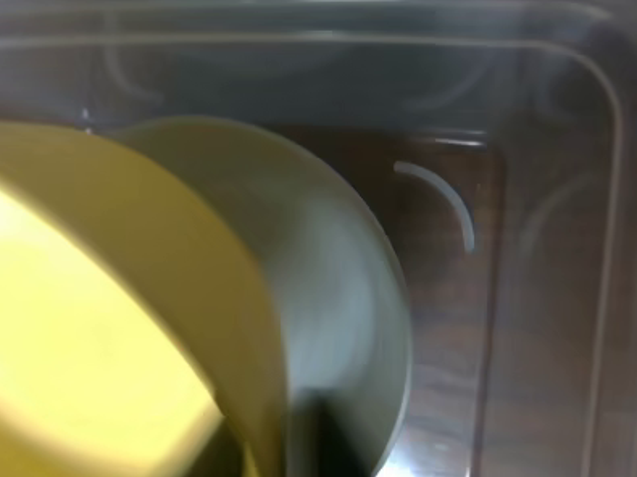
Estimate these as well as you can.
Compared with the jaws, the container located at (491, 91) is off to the right.
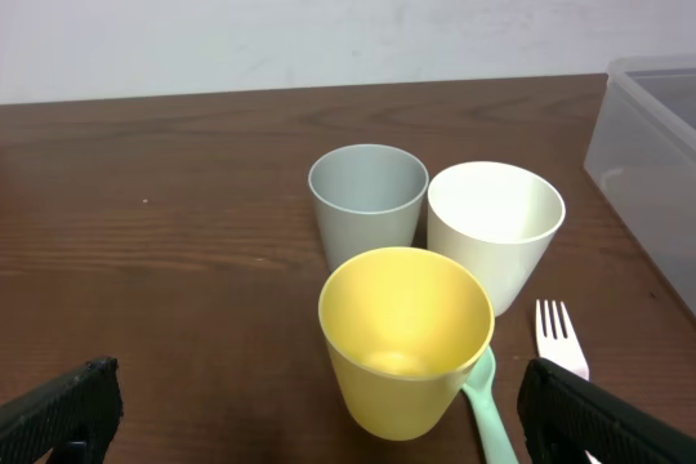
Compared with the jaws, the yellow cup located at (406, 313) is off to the right.
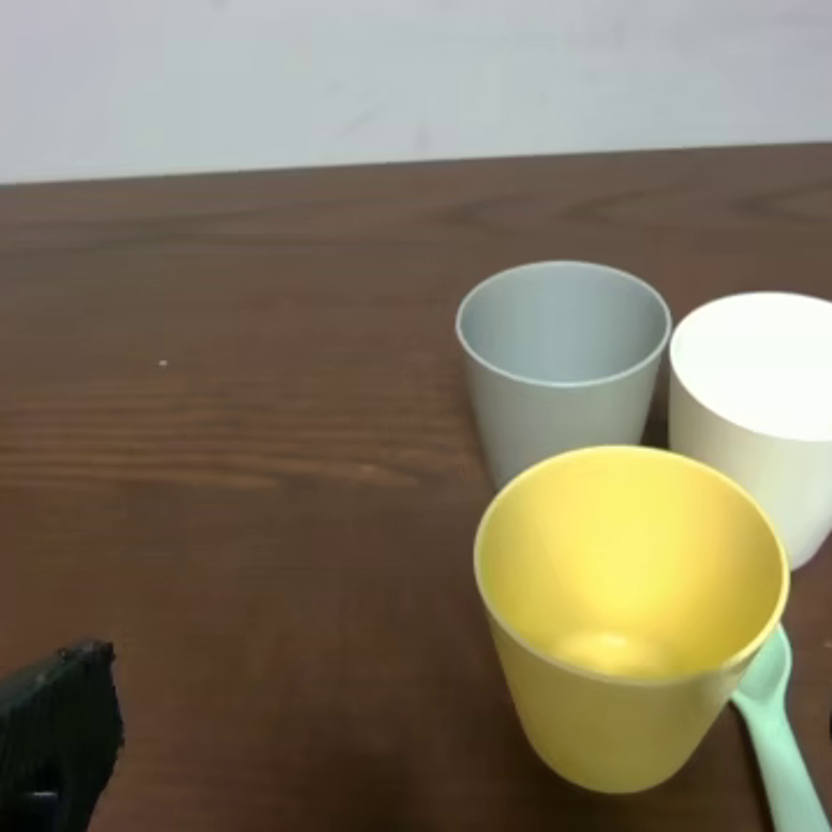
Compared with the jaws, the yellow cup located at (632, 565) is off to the right.
